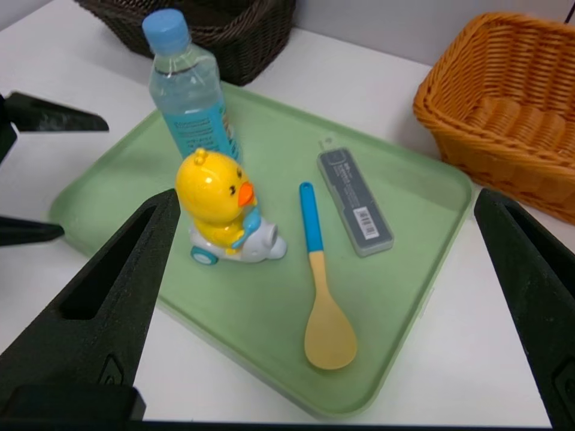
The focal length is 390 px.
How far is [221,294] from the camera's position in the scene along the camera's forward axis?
350 mm

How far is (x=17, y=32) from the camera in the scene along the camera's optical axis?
669 mm

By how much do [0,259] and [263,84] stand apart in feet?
1.196

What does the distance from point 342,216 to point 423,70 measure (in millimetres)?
259

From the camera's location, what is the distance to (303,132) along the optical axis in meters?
0.455

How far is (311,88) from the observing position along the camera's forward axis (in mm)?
505

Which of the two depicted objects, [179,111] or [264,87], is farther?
[264,87]

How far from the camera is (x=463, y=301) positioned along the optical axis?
32.5 cm

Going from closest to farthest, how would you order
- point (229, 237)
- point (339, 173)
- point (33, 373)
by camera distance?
point (33, 373), point (229, 237), point (339, 173)

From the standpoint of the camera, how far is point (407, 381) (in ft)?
0.966

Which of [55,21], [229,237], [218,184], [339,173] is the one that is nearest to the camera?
[218,184]

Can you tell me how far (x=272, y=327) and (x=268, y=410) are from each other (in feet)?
0.209

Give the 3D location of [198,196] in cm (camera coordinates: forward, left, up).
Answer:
(28.3, 6.4, 1.4)

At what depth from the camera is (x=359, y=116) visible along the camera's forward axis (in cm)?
46.6

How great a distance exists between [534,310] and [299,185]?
309 millimetres

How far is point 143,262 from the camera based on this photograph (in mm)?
90

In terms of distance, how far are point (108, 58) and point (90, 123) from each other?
361mm

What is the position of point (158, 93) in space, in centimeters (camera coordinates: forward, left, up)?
(32.3, 10.7, 10.1)

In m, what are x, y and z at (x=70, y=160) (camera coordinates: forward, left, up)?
(0.473, 0.264, 0.067)

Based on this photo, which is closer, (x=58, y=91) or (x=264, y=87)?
(x=264, y=87)

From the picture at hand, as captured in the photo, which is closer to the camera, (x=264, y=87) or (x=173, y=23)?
(x=173, y=23)

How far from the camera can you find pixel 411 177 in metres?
0.402

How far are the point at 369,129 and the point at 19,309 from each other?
405 millimetres
